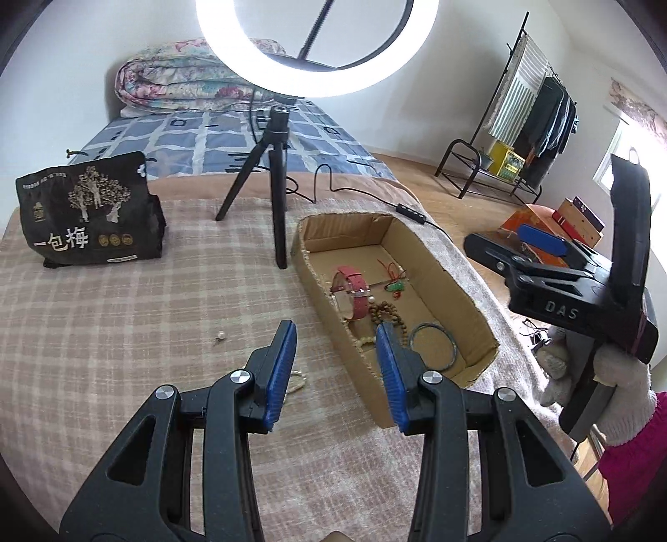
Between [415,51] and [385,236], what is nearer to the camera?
[415,51]

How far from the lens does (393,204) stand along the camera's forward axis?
0.540 meters

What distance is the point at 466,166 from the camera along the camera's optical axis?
6.777 feet

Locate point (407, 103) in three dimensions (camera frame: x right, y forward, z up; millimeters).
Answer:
(533, 1567, 1168)

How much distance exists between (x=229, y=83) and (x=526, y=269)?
109.0 centimetres

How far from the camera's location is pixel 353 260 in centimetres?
37.9

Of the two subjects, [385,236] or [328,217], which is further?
[385,236]

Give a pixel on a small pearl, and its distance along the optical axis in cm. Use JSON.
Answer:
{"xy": [220, 334], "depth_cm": 24.3}

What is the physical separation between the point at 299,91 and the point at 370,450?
0.373 m

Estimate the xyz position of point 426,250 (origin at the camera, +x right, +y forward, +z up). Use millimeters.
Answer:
(132, 351, 17)

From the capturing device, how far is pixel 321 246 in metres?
0.368

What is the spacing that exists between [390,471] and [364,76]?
1.382 ft

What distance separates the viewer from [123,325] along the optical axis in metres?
0.207

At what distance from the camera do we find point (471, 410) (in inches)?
2.38

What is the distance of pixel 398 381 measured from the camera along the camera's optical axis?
0.077m

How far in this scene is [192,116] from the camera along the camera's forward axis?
728 millimetres

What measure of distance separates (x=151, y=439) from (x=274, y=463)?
0.572ft

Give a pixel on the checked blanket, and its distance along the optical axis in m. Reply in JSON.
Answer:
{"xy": [124, 317], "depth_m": 0.213}

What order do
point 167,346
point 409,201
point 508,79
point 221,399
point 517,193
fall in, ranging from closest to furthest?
point 221,399 < point 167,346 < point 409,201 < point 508,79 < point 517,193
